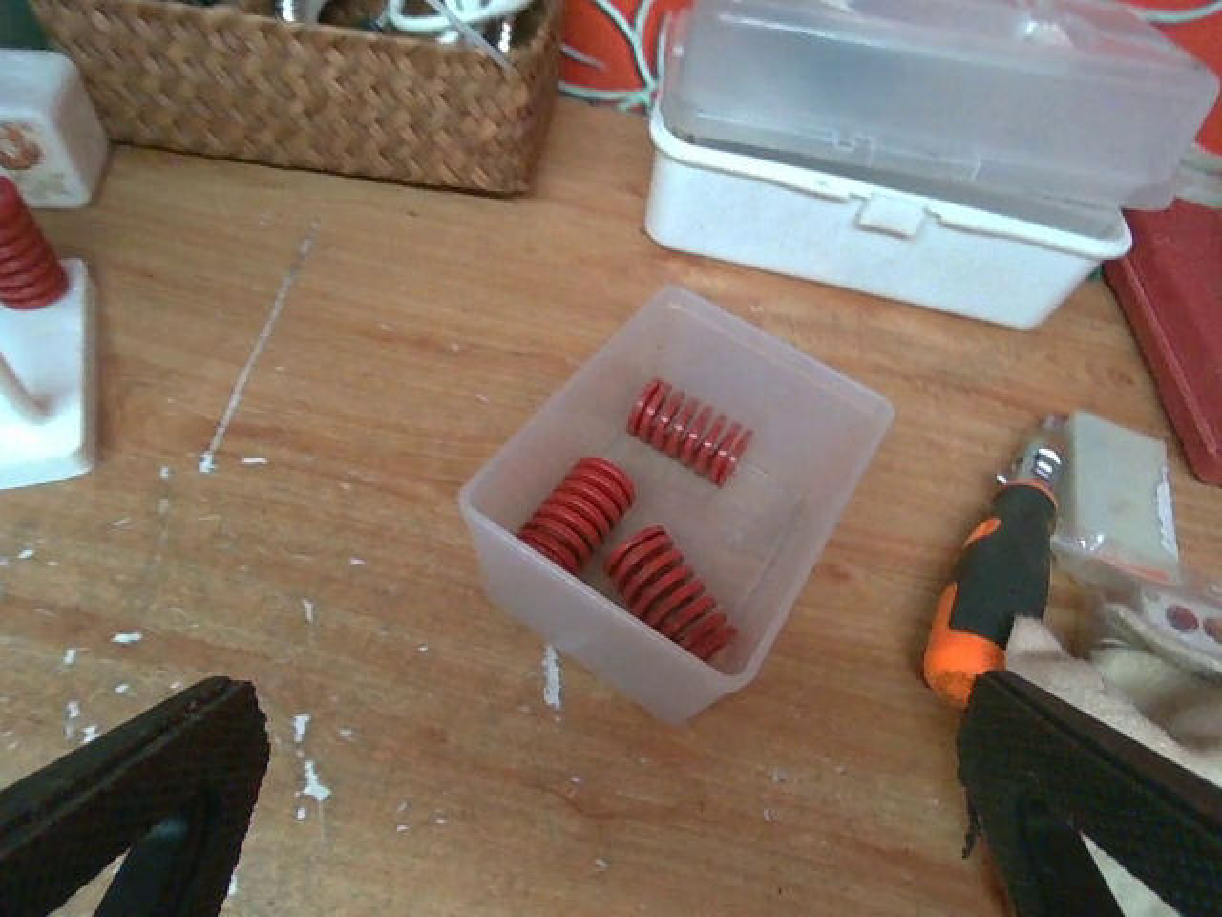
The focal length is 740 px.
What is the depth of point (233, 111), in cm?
40.1
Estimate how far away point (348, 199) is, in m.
0.430
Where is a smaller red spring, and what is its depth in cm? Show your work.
Position in the image: (652, 574)
Endpoints: (627, 542), (710, 658)
Apparent size = √((710 − 627)² + (658 − 542)²) = 143 px
Physical size ≈ 5.3 cm
Distance from the camera = focal length × physical size / apparent size = 740 × 5.3 / 143 = 27.4 cm
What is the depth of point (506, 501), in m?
0.268
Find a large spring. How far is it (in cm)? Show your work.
Position in the image: (579, 514)
Endpoints: (554, 490), (607, 534)
Apparent size = √((607 − 554)² + (534 − 490)²) = 69 px
Physical size ≈ 2.7 cm
Distance from the camera = focal length × physical size / apparent size = 740 × 2.7 / 69 = 29.0 cm
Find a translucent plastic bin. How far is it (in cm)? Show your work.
Position in the image: (753, 535)
Endpoints: (569, 653), (749, 328)
Apparent size = √((749 − 569)² + (653 − 328)²) = 372 px
Physical size ≈ 15.1 cm
Distance from the camera = focal length × physical size / apparent size = 740 × 15.1 / 372 = 30.0 cm
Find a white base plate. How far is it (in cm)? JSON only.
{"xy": [48, 344], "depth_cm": 32.0}
